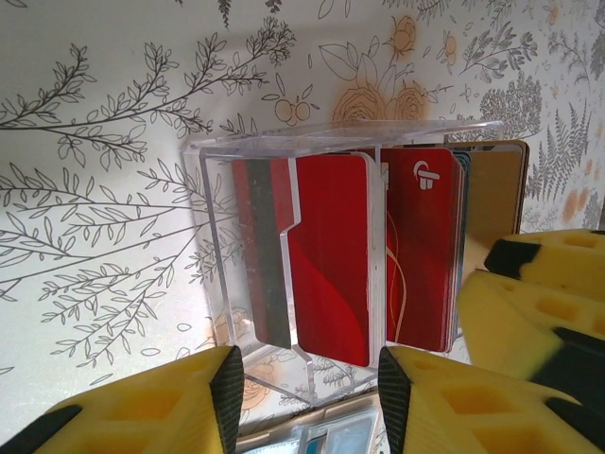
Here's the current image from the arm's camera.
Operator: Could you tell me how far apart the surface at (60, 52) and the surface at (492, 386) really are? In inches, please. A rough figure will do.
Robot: 6 inches.
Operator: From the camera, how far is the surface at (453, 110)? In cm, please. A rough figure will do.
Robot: 24 centimetres.
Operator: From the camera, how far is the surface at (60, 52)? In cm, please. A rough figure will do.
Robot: 11 centimetres.
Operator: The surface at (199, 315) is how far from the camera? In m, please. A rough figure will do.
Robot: 0.16 metres.
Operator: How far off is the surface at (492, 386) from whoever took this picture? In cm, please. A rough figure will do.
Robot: 7 centimetres.
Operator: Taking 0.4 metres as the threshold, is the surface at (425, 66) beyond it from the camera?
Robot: No.
